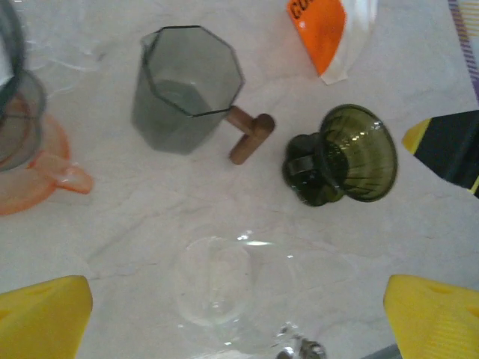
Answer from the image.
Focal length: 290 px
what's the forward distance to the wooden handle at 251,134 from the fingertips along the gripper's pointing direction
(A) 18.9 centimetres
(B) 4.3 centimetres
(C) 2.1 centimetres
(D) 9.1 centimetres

(A) 18.9 centimetres

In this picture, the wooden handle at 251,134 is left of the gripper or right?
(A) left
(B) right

(B) right

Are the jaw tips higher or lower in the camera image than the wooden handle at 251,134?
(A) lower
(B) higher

(A) lower

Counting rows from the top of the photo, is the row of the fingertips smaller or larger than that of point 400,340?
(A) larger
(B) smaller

(B) smaller

